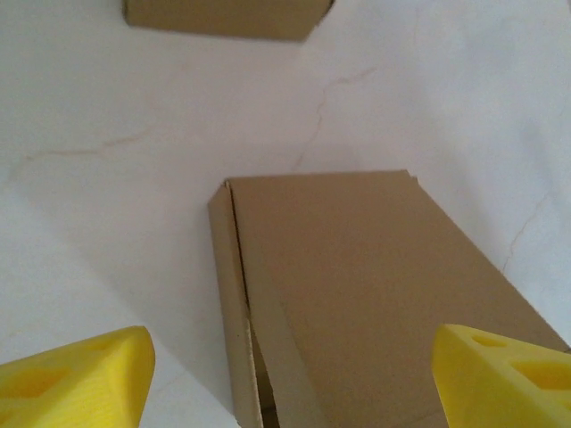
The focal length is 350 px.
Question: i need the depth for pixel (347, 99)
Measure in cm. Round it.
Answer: 33 cm or so.

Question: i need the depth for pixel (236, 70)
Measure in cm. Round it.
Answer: 29 cm or so.

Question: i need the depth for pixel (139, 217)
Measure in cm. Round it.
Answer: 24 cm or so.

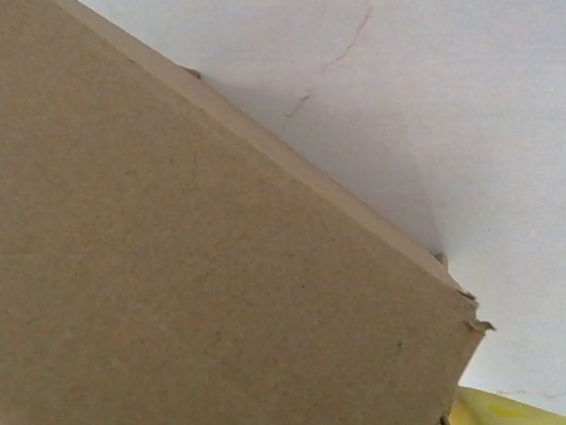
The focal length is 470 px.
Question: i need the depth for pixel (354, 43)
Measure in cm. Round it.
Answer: 22 cm or so.

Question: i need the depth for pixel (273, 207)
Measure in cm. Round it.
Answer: 7 cm or so.

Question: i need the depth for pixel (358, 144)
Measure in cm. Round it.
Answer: 22 cm or so.

